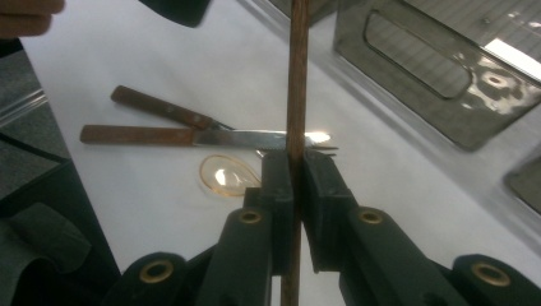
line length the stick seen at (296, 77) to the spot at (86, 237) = 0.29 metres
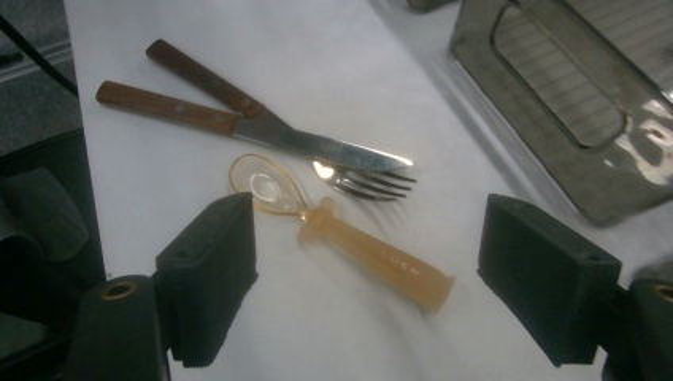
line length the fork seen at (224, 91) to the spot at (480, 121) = 0.16 metres
